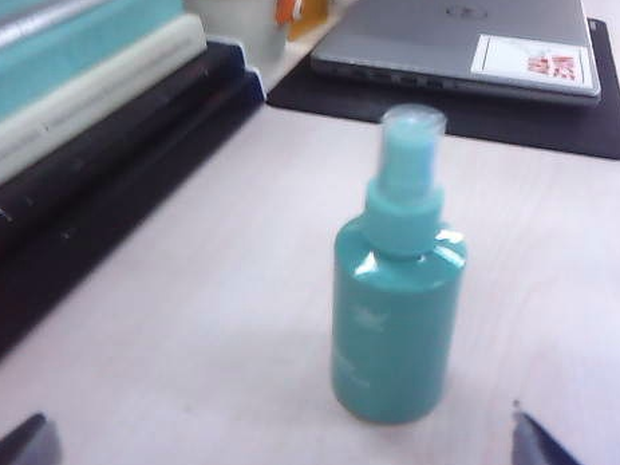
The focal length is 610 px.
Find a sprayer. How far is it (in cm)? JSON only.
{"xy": [397, 307], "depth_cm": 20.1}
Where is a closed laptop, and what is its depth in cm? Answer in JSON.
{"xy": [461, 39], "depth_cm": 53.4}
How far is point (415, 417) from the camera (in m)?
0.236
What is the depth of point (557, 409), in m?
0.244
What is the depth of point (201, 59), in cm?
42.1
